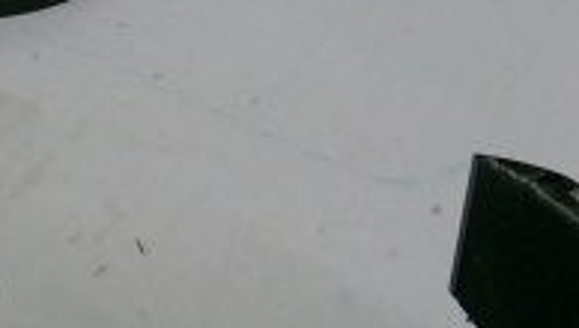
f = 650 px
Camera-wise, point x=243, y=251 or point x=562, y=311, which is closer?
point x=562, y=311
Point x=329, y=260 is how far from the camera?
7.6 in
Please report the distance between the lens and point x=201, y=237.
7.6 in
Judging from the image, how far is point x=243, y=251 from point x=329, y=260?
1.0 in
Which is nearer to the camera, would you say: point x=19, y=111 or point x=389, y=73?
point x=19, y=111
What's the distance from my viewpoint to point x=135, y=67?
9.6 in
How far apart are point x=201, y=237 and point x=135, y=67 in real space, point to point?
3.3 in
